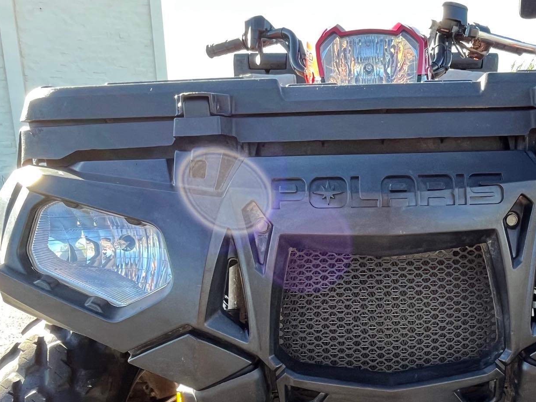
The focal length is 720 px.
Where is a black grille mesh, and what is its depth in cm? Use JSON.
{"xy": [388, 309], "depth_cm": 94.5}
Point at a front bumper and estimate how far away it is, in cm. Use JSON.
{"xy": [384, 227], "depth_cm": 86.4}
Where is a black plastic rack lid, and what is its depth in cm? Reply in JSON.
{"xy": [383, 95], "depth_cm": 92.9}
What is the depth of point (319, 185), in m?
0.887
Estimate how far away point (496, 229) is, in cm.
87.7
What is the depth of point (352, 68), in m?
1.359
